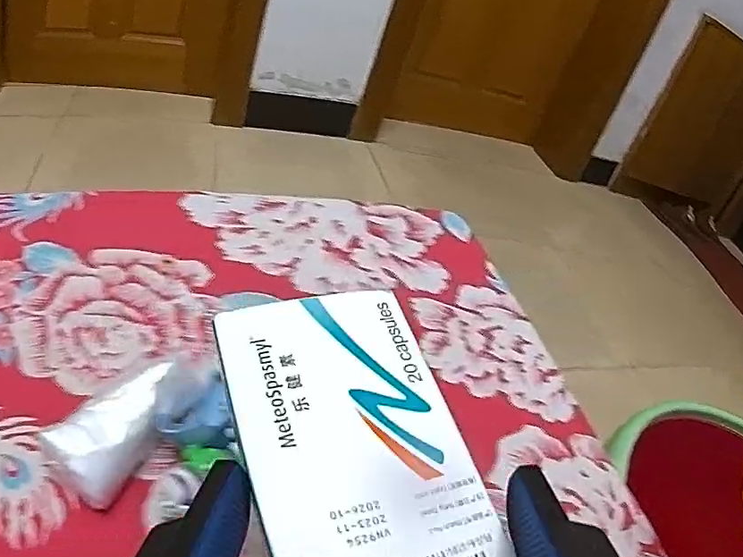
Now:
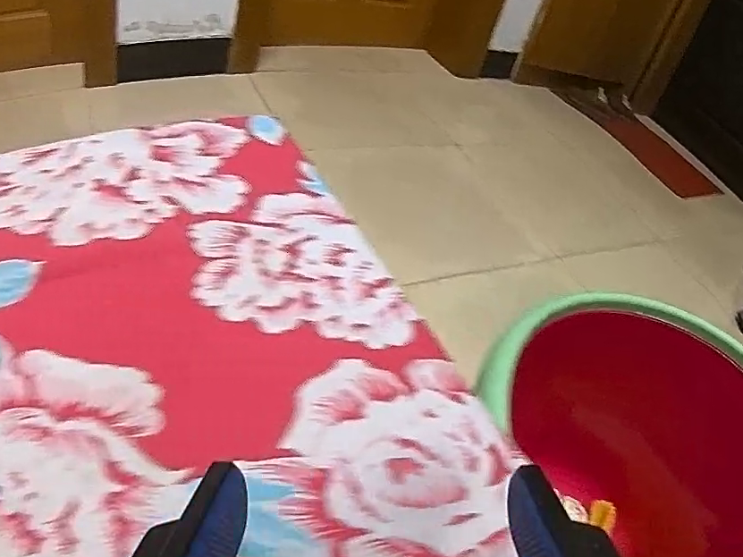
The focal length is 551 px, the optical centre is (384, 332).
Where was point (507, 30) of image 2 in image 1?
[611, 139]
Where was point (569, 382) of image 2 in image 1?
[654, 474]
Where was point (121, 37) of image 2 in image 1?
[254, 83]
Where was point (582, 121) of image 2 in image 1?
[669, 236]
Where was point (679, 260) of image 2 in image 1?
[741, 383]
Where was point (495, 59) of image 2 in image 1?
[596, 166]
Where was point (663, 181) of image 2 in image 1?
[737, 304]
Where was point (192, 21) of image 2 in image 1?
[324, 82]
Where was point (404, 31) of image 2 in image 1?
[516, 126]
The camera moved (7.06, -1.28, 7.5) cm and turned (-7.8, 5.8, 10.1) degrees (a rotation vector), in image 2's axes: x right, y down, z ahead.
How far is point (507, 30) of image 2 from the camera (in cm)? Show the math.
In image 1: (611, 139)
Lens distortion: too large to triangulate
Depth by eye ≈ 186.3 cm
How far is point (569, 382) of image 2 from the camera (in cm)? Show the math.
In image 1: (654, 474)
Lens distortion: too large to triangulate
Depth by eye ≈ 40.1 cm
